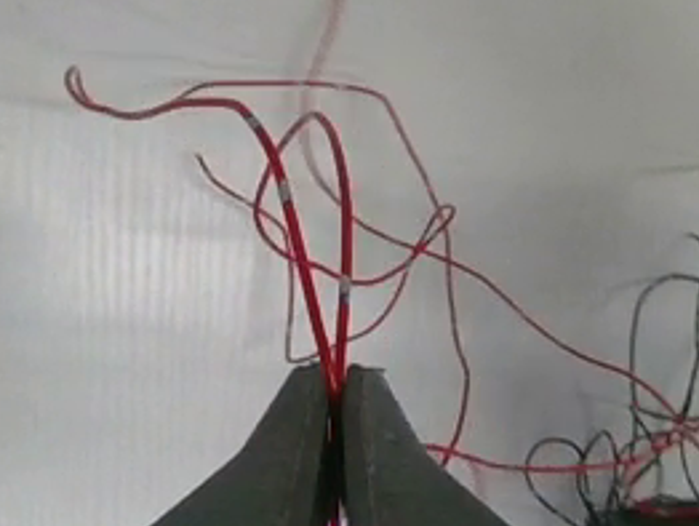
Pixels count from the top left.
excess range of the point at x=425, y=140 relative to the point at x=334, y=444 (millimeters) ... 266
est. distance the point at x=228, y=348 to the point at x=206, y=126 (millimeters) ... 76
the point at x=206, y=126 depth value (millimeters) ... 352
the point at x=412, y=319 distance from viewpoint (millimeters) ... 387
